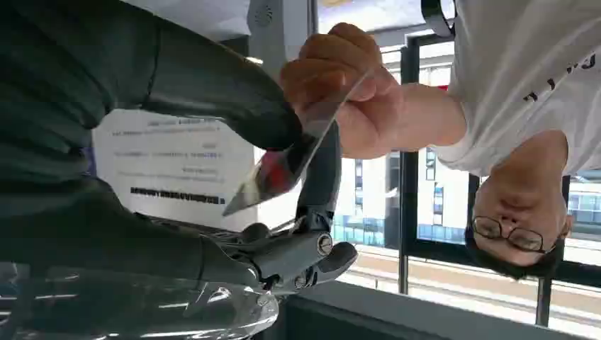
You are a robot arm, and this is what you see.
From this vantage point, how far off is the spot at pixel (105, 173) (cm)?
433 cm

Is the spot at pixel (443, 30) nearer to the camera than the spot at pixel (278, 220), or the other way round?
the spot at pixel (443, 30)

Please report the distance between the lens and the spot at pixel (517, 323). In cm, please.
275 cm

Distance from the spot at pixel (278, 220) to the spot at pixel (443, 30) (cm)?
291 cm

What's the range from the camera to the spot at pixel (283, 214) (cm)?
368 cm

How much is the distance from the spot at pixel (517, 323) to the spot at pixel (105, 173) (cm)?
518 cm

